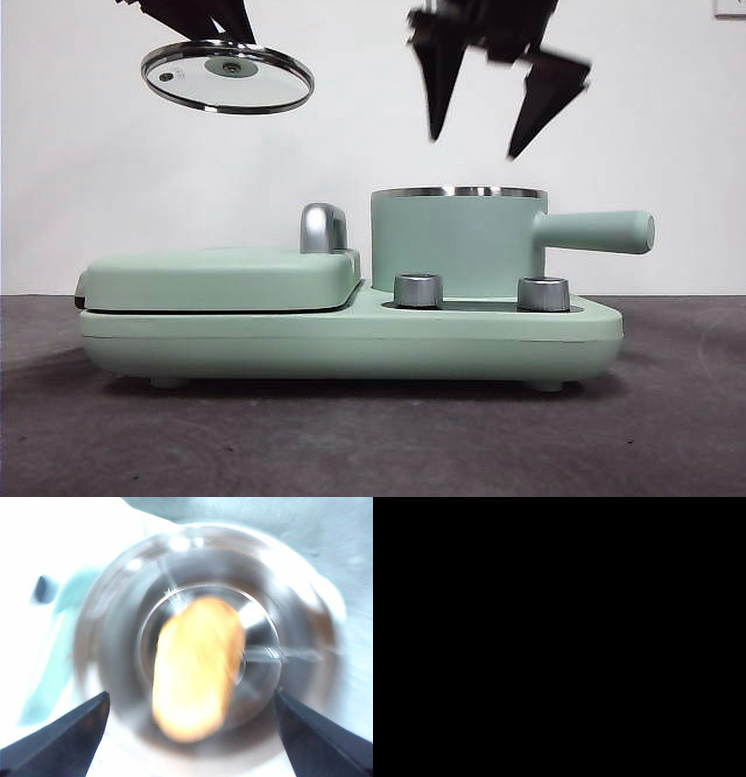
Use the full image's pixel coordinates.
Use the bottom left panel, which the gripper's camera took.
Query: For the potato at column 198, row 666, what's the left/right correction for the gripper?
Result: 3 mm right
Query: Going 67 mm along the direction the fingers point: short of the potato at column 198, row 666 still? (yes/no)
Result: No
